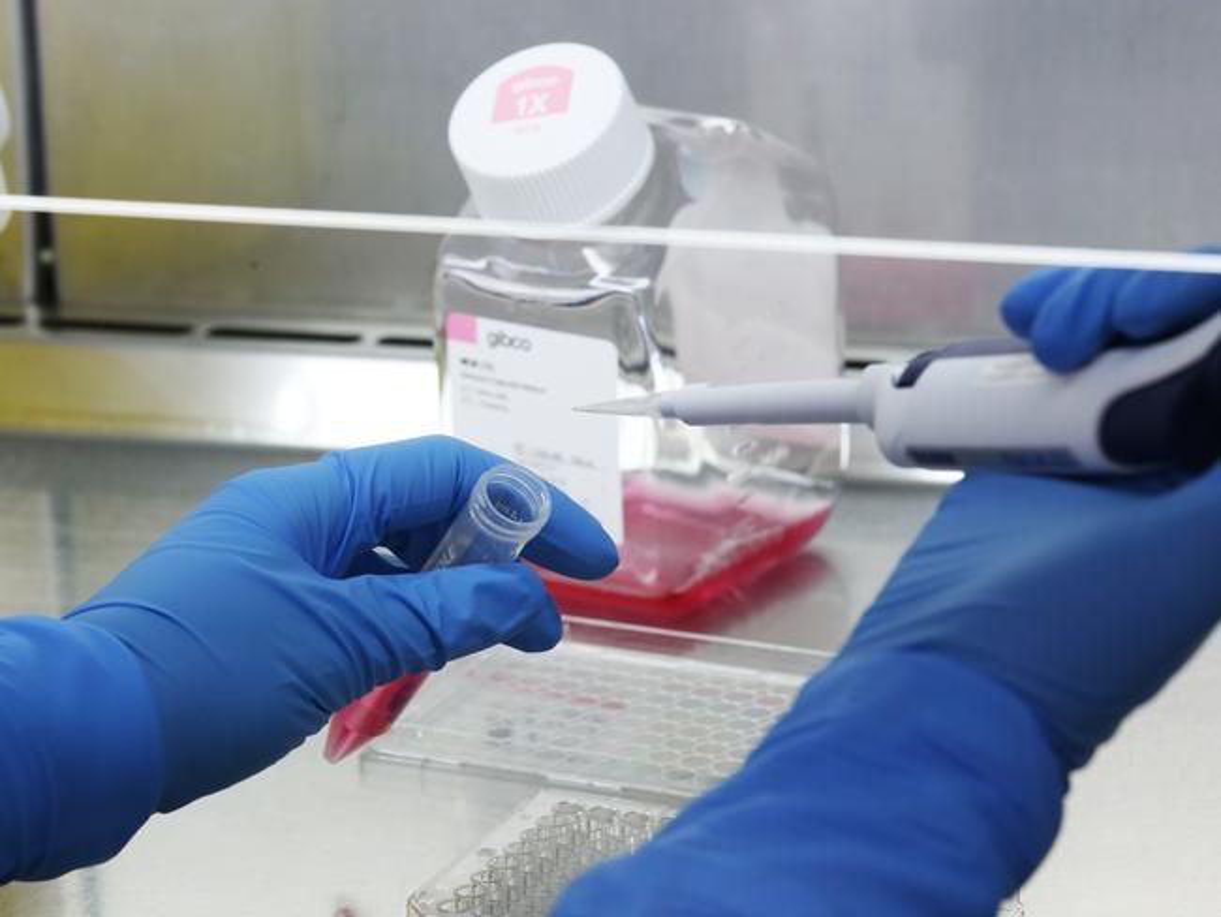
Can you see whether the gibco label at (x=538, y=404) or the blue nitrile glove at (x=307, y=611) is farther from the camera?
The gibco label.
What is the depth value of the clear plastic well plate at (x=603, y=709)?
738 millimeters.
